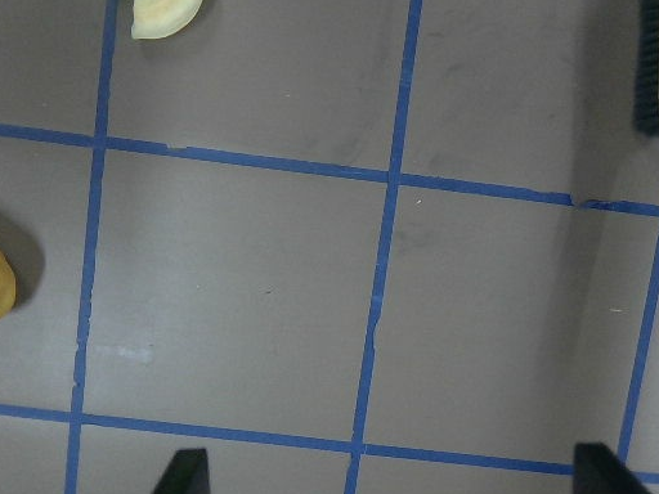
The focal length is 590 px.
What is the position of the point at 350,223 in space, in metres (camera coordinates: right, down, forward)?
(0.018, -0.020, 0.500)

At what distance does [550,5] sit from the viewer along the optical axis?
47.7 centimetres

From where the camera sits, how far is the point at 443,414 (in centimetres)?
52.1

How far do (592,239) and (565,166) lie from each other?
6.8cm

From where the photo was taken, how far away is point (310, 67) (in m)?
0.484

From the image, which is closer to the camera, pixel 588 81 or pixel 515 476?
pixel 588 81

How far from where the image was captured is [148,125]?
49.1 cm

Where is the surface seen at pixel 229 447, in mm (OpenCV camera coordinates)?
(-87, 175, 526)

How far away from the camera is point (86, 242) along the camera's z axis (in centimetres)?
50.3

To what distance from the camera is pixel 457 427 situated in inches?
20.58

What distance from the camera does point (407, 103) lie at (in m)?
0.487

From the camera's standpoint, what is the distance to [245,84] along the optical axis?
487 millimetres

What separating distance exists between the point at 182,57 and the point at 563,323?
1.284 ft

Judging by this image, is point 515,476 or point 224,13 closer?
point 224,13

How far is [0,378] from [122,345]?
0.360ft

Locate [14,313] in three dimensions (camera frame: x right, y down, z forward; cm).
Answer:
(-26.6, 5.6, 51.2)

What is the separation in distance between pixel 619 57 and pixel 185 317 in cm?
42.3

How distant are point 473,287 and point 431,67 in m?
0.188

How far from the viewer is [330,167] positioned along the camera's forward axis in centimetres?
49.4

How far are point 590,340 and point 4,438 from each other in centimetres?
51.6

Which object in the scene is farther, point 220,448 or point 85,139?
point 220,448
